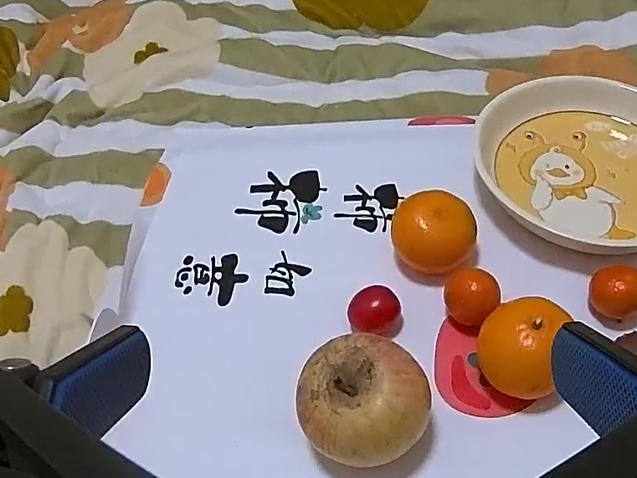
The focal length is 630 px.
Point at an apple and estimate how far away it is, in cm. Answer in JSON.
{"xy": [361, 398], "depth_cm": 30.4}
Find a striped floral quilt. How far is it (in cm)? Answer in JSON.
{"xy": [40, 85], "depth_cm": 99.6}
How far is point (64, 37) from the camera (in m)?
1.089
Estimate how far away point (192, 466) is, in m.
0.338
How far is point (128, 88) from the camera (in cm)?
97.4
